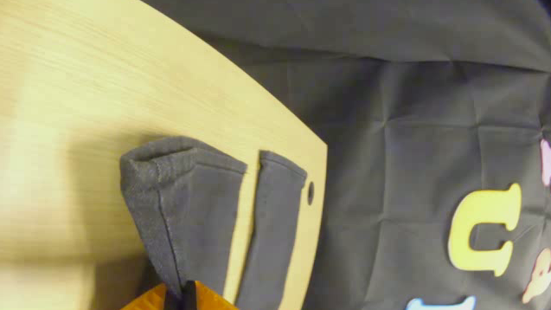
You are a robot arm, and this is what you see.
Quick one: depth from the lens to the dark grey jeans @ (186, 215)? 23.7 cm
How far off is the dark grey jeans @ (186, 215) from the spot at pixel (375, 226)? 85.1 cm
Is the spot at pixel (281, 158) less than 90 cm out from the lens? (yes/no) yes
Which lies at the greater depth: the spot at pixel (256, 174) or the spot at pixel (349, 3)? the spot at pixel (349, 3)
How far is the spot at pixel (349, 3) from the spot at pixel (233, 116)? 76.3 cm
